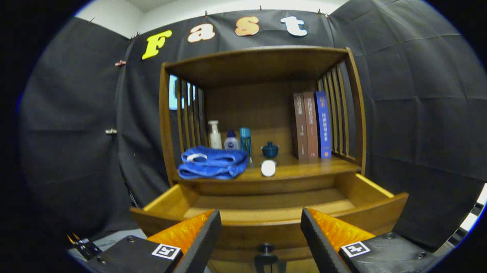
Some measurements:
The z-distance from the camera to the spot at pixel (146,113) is 108 cm.
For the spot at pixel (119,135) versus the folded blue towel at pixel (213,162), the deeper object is the spot at pixel (119,135).
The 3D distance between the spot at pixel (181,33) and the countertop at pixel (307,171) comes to 149 cm.
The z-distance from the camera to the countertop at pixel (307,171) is 40 cm.
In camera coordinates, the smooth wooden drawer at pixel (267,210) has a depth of 39 cm.
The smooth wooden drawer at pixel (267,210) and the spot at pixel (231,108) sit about 51 cm from each other.
